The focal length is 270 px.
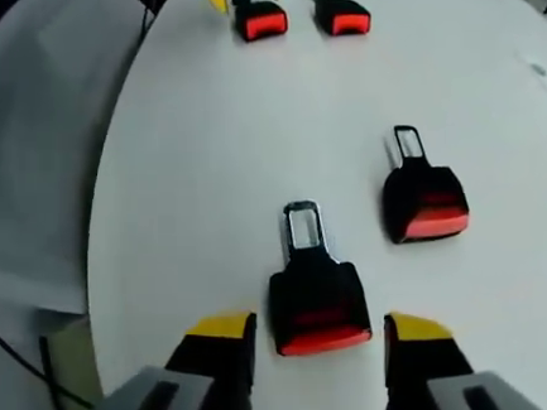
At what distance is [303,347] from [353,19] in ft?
0.980

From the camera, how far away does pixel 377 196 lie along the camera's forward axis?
167 millimetres

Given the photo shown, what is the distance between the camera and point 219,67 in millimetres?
237

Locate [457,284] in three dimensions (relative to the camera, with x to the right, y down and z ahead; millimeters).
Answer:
(116, 53, 136)

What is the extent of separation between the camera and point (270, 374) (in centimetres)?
13.0

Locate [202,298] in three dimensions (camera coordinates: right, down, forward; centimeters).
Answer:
(-4.4, 5.6, 15.1)

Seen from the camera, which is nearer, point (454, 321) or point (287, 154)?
point (454, 321)

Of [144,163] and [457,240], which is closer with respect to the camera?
[457,240]

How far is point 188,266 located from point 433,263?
15.5cm

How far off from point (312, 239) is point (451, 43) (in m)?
0.316

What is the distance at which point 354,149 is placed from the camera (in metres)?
0.183

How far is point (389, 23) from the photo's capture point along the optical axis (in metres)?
0.260

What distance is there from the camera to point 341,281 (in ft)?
0.410

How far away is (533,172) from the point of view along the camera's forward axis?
0.160m

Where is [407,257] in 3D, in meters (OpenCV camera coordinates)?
(0.082, 0.033, 0.148)

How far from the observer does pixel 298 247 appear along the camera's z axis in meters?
0.158

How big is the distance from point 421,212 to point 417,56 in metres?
0.207

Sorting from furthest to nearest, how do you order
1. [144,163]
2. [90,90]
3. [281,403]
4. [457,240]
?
1. [90,90]
2. [144,163]
3. [457,240]
4. [281,403]

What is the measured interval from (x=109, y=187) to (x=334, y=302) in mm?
190

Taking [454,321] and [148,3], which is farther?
[148,3]

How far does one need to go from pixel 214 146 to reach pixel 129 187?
0.247 ft

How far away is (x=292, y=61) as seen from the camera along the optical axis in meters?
0.231

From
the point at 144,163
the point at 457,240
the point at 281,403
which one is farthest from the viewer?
the point at 144,163
